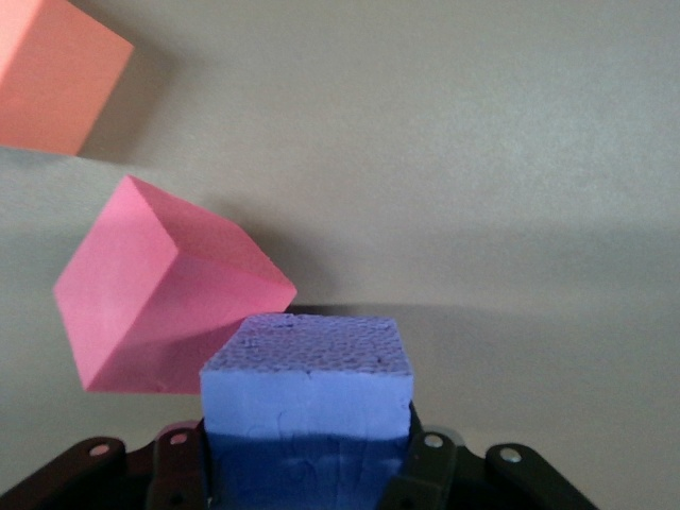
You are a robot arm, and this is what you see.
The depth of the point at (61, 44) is 15.9 cm.
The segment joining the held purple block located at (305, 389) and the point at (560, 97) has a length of 18.6 cm.
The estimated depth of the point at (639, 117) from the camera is 20.1 cm.
